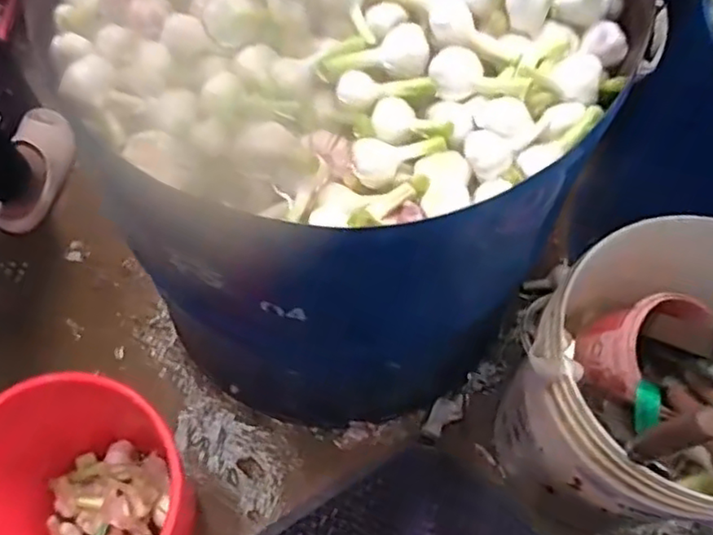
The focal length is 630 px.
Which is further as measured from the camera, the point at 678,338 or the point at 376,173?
the point at 678,338

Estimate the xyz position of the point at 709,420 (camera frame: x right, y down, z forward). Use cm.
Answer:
(26.6, 11.7, 48.0)

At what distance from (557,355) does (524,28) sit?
31.8 centimetres

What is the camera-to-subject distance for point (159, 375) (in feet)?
3.27

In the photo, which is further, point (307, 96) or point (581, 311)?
point (581, 311)

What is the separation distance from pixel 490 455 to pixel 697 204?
45.7 centimetres

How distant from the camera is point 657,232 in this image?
815 millimetres

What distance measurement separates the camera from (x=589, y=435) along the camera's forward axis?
0.61 metres

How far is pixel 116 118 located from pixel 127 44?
0.270 ft

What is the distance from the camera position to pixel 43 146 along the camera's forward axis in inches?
47.15

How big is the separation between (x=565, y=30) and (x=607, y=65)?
52 millimetres

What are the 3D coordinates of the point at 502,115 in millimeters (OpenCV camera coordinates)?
(131, -135, 590)

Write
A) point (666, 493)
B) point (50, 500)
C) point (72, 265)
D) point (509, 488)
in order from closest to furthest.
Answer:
point (666, 493), point (50, 500), point (509, 488), point (72, 265)

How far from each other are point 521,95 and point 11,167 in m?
0.99

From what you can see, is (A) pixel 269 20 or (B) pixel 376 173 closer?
(B) pixel 376 173

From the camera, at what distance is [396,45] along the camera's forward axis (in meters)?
0.61

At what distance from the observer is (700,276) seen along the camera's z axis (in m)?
0.77

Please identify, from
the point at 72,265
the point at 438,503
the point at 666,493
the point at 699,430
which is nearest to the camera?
the point at 699,430

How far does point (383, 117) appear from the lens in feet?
1.90

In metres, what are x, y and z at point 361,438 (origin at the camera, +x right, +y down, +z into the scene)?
(0.007, 0.264, 0.950)

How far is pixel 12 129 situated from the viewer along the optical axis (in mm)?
1165

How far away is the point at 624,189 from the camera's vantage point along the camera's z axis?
96.7cm

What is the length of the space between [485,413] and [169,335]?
0.53 meters
